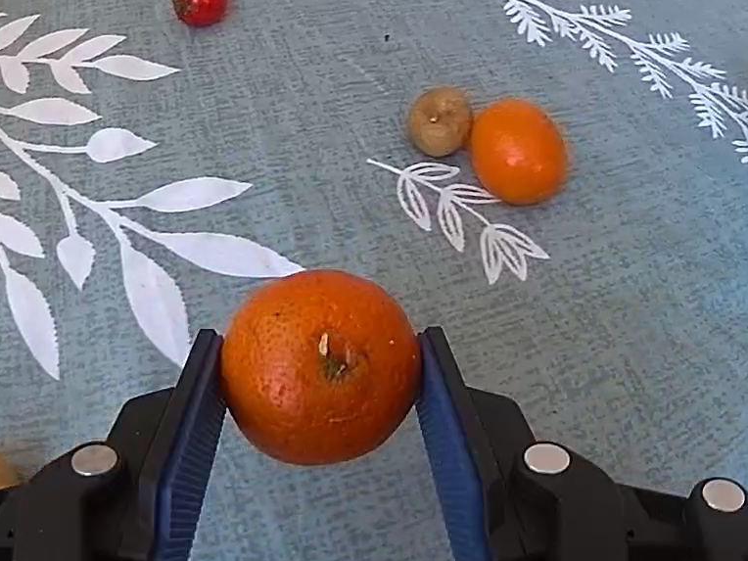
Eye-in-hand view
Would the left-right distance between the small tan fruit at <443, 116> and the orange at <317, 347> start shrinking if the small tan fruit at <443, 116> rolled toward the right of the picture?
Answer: no
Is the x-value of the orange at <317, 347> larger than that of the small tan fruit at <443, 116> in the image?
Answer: no
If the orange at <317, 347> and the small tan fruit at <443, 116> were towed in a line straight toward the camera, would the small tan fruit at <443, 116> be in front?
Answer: no
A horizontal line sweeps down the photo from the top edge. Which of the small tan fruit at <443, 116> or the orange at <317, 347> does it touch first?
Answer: the small tan fruit
